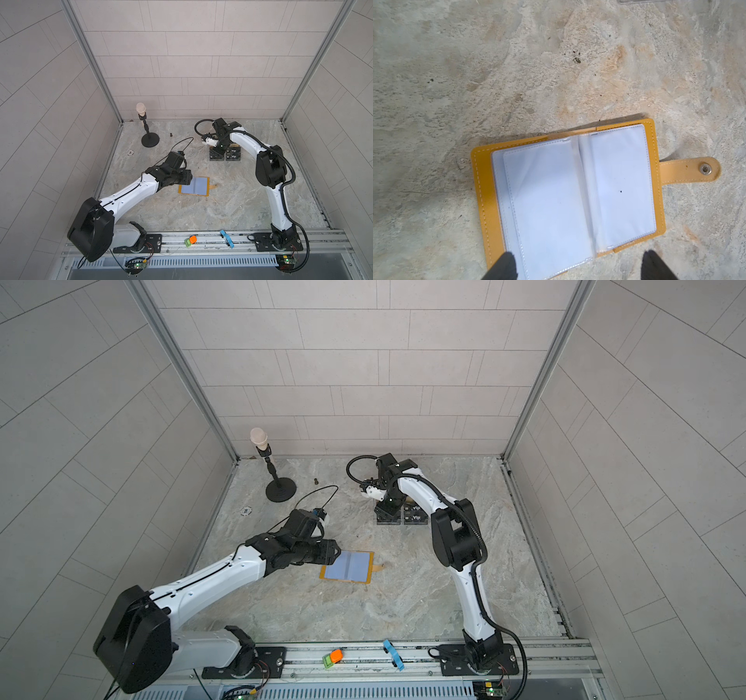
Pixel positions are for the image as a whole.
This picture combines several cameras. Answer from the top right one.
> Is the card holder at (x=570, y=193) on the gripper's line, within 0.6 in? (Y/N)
N
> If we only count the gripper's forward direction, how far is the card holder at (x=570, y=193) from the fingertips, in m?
about 0.078 m
